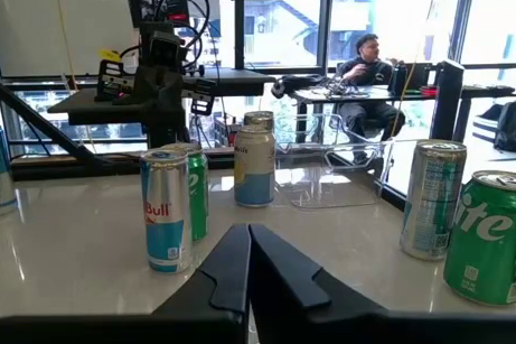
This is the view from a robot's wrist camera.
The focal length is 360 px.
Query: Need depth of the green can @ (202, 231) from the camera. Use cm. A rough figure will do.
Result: I'd estimate 48 centimeters.
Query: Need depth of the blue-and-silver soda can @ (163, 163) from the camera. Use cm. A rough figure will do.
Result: I'd estimate 37 centimeters.
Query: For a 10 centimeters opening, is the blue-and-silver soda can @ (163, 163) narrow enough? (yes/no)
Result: yes
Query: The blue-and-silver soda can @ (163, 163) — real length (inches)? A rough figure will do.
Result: I'd put the blue-and-silver soda can @ (163, 163) at 5 inches.
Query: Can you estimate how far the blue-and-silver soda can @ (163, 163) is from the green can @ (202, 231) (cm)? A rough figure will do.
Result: My estimate is 14 centimeters.
